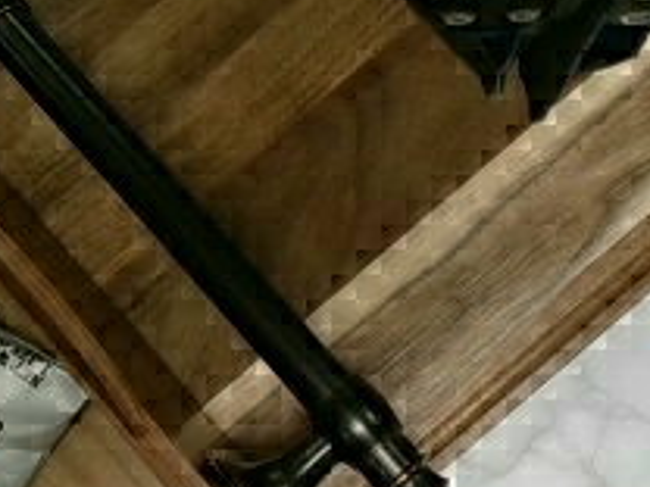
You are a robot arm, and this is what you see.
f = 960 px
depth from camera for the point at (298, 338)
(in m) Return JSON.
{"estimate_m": 0.365}
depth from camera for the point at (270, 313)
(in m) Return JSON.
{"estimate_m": 0.366}
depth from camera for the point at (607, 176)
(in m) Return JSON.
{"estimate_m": 0.434}
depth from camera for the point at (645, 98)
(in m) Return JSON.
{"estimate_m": 0.437}
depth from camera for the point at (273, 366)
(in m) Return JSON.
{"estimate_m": 0.365}
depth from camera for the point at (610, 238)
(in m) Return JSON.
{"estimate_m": 0.431}
